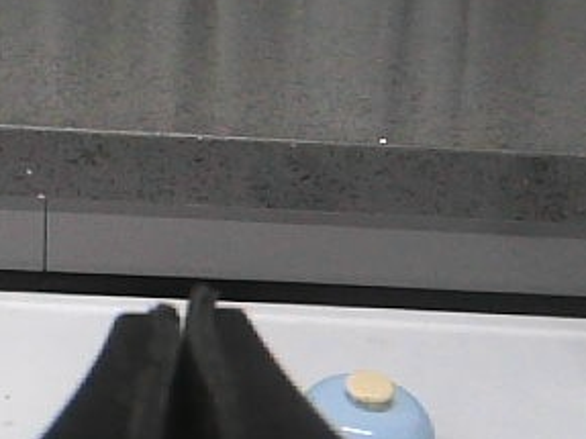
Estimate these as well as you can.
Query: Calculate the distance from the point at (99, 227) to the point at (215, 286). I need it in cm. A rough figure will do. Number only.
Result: 8
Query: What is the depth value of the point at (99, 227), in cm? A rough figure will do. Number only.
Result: 53
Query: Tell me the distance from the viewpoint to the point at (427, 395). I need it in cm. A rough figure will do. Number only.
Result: 49
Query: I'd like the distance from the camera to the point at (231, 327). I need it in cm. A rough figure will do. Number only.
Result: 11
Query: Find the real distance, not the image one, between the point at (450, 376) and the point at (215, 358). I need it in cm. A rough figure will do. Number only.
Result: 42
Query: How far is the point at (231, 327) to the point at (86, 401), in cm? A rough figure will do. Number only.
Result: 2
